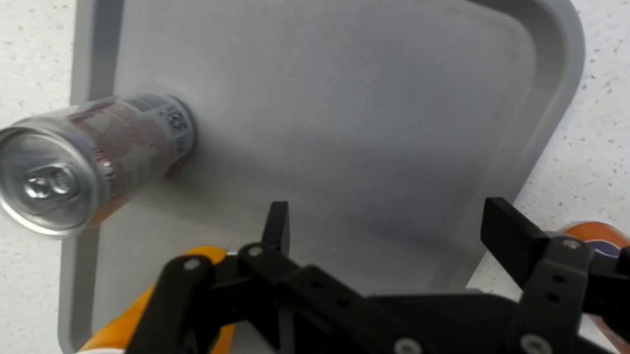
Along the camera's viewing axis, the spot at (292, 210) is 28 cm out.
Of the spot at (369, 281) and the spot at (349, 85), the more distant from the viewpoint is the spot at (369, 281).
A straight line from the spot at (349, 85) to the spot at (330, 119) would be 3 cm long.
